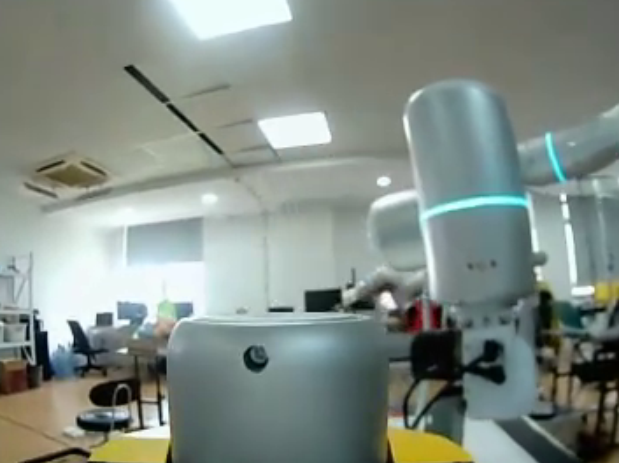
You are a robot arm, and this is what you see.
i need the depth for the surface at (23, 71)
Round it.
That's 6 feet.
Estimate the camera's range to the surface at (144, 160). Round it.
Roughly 12 feet.
Give me the depth of the surface at (49, 293). Round it.
Roughly 14 feet.
Camera-to-surface at (327, 100) range? Round it.
Roughly 10 feet.
How much is the distance from the surface at (144, 160) to the probe located at (279, 435)? Round it.
The distance is about 14 feet.
Estimate the camera's range to the surface at (71, 197). Round it.
15 feet.
How far does the surface at (199, 120) lie from the point of view of this shot? Round it.
Close to 10 feet.
